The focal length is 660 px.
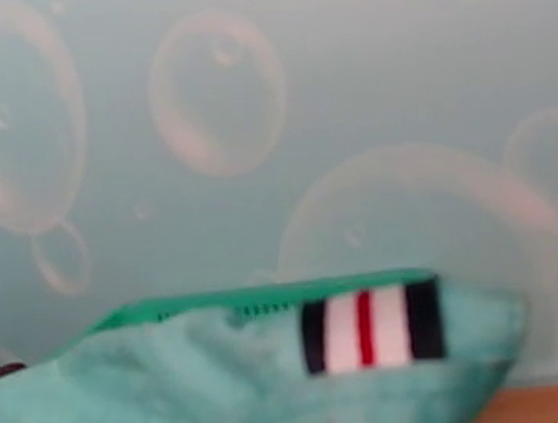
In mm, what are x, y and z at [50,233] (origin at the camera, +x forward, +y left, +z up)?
(761, 278, -29)

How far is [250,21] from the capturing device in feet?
1.90

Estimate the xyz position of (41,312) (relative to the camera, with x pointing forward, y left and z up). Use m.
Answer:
(0.811, 0.314, -0.133)

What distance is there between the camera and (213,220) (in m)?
0.65

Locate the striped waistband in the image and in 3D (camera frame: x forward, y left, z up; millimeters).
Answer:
(368, 330), at (72, -10, -13)

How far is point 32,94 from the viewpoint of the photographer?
719 millimetres

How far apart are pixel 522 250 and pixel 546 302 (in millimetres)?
52

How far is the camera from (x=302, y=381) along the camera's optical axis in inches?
2.87

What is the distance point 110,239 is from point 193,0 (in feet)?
0.92

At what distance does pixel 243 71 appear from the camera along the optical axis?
0.59 m

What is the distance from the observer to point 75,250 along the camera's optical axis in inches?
29.46

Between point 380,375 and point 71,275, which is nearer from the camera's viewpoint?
point 380,375

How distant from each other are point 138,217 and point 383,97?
0.978 feet

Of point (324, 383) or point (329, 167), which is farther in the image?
point (329, 167)

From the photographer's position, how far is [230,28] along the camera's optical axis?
58.9cm

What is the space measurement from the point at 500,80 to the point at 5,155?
58.5 centimetres

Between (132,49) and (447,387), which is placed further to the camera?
(132,49)

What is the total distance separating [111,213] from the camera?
70.8cm
